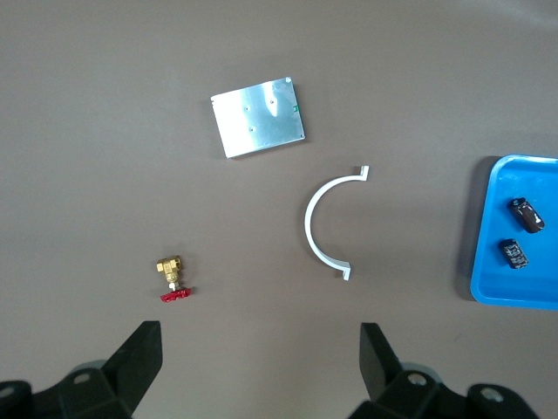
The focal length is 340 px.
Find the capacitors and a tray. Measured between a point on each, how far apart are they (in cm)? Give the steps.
Capacitors: pixel (525, 214), depth ≈ 57.2 cm
Tray: pixel (488, 271), depth ≈ 61.4 cm
Offset in the image plane ≈ 11.2 cm
Depth offset = 61.4 - 57.2 = 4.2 cm
Distance = √(offset in the image plane² + depth offset²) = √(11.2² + 4.2²) = 12.0 cm
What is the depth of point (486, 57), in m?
0.56
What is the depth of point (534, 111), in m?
0.57
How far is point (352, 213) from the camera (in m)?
0.60
